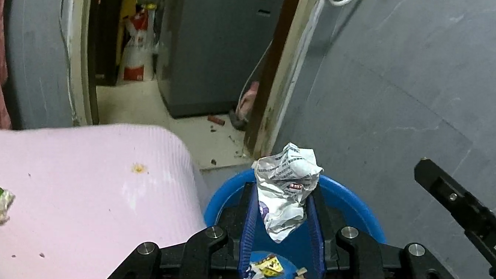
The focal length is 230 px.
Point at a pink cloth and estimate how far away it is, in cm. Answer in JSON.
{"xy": [98, 191], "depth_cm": 14.5}
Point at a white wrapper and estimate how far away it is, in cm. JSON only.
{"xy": [287, 176], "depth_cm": 11.5}
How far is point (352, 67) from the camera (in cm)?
71.7
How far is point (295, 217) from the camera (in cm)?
11.1
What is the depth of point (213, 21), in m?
0.887
